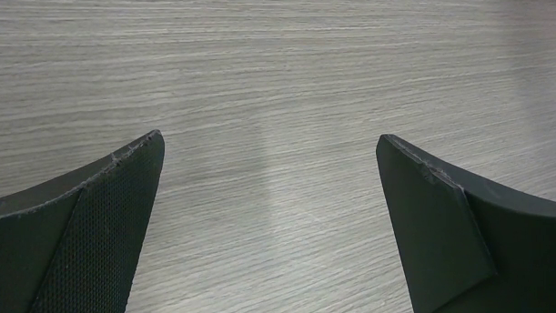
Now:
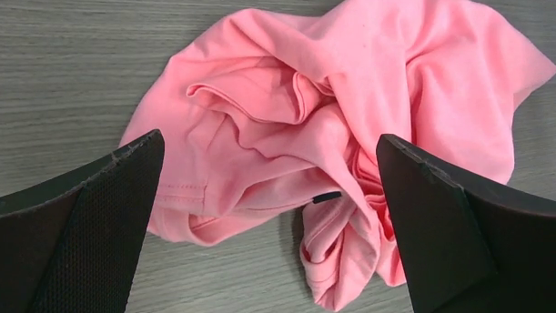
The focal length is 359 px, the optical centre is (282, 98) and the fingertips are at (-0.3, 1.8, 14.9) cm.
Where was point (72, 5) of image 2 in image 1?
[38, 13]
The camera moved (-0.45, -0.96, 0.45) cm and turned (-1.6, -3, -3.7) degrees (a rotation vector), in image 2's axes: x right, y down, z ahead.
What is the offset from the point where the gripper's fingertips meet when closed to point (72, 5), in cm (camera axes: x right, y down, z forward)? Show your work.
Same point in image 1: (38, 13)
Lens distortion: small
Corrected for the turn = (38, 13) rotated by (1.6, 3, 3.7) degrees = (69, -9)
Disparity in y = -9 − 5 = -14 px
Pixels from centre = -9 − 98 = -107 px
Depth = (focal length × move down − pixels from centre × move ahead) / disparity = (359 × (-0.96) − (-107) × 0.45) / (-14) = (-344.64 − (-48.15)) / (-14) = -296.49 / (-14) = 21.2 cm
Right of the camera ≈ -12.6 cm
Down from the camera ≈ -5.6 cm
Offset = (right, down, depth) − fingertips = (-12.6, -5.6, 21.2) − (-0.3, 1.8, 14.9) = (-12.3, -7.4, 6.3) cm
Is that point where the fingertips would close? no
